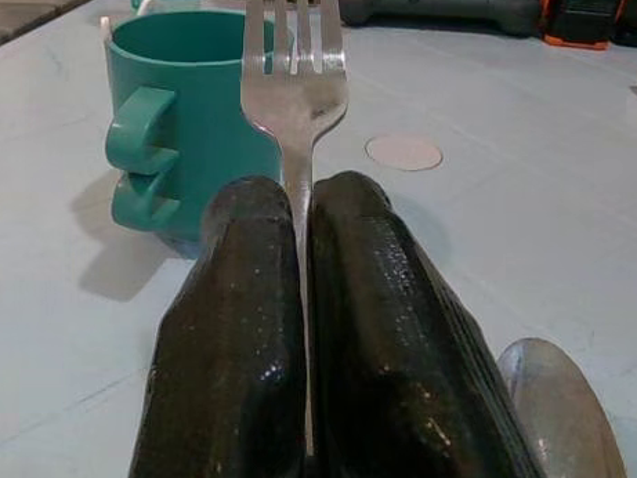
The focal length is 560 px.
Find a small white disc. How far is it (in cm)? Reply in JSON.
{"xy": [402, 151], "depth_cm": 33.9}
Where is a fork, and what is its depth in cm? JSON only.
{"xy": [293, 72], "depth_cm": 12.9}
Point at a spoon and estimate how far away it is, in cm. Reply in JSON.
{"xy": [560, 419], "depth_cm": 15.4}
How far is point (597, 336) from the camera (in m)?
0.211
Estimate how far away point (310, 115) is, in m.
0.122
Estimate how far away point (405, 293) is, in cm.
6.2
